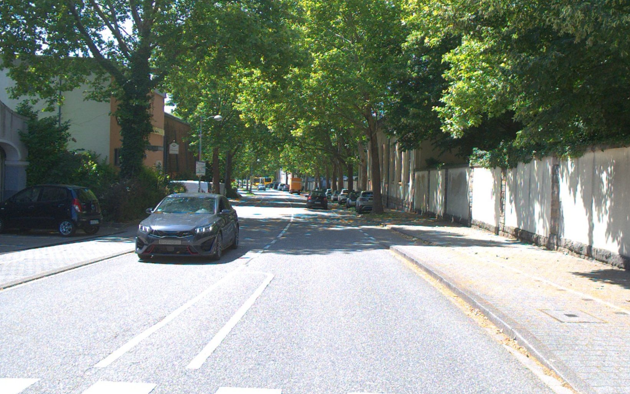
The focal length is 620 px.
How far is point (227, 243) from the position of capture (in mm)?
14955

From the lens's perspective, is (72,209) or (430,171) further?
(430,171)

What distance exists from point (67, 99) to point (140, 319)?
27.5 meters

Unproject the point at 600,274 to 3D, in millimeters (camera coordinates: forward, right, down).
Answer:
(11290, 5272, 1355)

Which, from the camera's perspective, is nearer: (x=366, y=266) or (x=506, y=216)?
(x=366, y=266)

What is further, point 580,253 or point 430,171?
point 430,171

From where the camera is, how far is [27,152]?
76.5ft

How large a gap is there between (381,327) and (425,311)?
1.24 metres

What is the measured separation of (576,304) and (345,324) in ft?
10.4

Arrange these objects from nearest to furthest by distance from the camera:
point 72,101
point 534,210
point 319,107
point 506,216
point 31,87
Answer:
1. point 534,210
2. point 506,216
3. point 31,87
4. point 72,101
5. point 319,107

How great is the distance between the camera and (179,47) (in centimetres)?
2471

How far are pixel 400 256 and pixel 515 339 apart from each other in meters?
8.80

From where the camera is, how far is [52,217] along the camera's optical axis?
19.3 metres

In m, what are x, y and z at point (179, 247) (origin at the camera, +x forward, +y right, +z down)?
(13.55, -2.96, 1.04)

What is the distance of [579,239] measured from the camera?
47.2 feet

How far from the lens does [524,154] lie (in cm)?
1888

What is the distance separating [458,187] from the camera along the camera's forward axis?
2957 centimetres

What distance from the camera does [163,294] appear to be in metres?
9.18

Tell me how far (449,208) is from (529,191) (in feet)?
42.4

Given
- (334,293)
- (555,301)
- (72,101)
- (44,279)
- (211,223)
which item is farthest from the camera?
(72,101)

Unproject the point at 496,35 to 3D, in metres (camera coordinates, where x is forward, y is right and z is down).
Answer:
(11.28, 3.35, -2.84)

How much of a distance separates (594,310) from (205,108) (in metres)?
50.8

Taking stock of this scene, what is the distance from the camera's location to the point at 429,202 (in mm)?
37267
